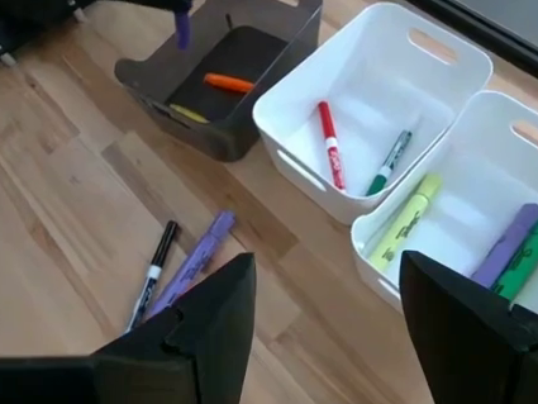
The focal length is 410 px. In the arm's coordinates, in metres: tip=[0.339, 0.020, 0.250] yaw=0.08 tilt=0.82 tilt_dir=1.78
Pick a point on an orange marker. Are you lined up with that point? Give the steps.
Orange marker: pixel (225, 81)
Where the gripper would land, going straight down: (348, 357)
Gap right in the picture ~ -0.122 m
Gap up in the picture ~ 0.291 m
Picture right, in the arm's axes = (cos(yaw), sin(yaw)) = (cos(0.08), sin(0.08)) = (0.997, 0.080)
Picture up, in the arm's axes = (-sin(yaw), cos(yaw)) = (-0.080, 0.997)
Move = gap right * picture right + gap up * picture up = -0.122 * (0.997, 0.080) + 0.291 * (-0.080, 0.997) = (-0.145, 0.280) m
New position = tip + move = (0.339, 0.020) + (-0.145, 0.280) = (0.194, 0.300) m
Distance to move = sqrt((-0.145)**2 + 0.280**2) = 0.315 m
Lined up (within 0.02 m)? 0.315 >= 0.02, so no
